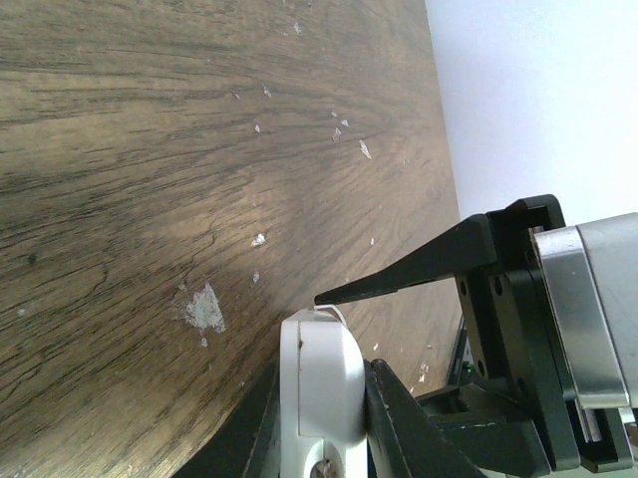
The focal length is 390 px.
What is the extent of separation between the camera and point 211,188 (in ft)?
0.493

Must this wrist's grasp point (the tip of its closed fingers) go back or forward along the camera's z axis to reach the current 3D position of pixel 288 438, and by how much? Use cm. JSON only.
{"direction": "back", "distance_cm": 2.3}

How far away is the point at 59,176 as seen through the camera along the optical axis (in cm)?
10.1

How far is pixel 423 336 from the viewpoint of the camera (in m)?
0.397

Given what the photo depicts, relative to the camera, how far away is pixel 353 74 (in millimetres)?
301

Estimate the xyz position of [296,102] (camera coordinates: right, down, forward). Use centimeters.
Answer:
(-1.5, -7.8, 21.7)

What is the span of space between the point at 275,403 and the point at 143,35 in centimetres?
12.4

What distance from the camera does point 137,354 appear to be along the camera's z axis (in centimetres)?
11.5

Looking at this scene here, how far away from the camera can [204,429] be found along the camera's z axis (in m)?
0.134

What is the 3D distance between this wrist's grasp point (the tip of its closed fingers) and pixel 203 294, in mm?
65

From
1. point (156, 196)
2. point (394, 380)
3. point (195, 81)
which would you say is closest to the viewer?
point (394, 380)

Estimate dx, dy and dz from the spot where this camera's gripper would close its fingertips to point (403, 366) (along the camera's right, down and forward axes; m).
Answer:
(0.068, 0.071, 0.236)

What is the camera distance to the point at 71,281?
10.0cm

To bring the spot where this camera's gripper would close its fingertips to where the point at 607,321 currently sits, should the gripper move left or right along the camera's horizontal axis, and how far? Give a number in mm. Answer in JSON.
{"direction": "right", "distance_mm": 61}

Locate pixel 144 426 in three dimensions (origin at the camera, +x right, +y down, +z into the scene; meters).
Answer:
(-0.053, 0.054, 0.114)

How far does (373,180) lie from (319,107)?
92mm

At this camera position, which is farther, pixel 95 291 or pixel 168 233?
pixel 168 233

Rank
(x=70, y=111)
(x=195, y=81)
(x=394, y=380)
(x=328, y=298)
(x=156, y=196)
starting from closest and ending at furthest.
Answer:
(x=394, y=380) → (x=70, y=111) → (x=156, y=196) → (x=195, y=81) → (x=328, y=298)

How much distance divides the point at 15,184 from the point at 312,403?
0.086 meters

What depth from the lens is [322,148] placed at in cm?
23.9

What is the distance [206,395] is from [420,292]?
0.306 m

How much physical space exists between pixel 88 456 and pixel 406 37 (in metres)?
0.507

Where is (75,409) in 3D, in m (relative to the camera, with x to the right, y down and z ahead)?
(-0.063, 0.043, 0.098)

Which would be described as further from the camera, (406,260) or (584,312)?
(406,260)

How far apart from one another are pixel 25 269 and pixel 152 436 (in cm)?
6.1

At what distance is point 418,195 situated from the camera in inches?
17.33

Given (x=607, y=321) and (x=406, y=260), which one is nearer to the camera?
(x=607, y=321)
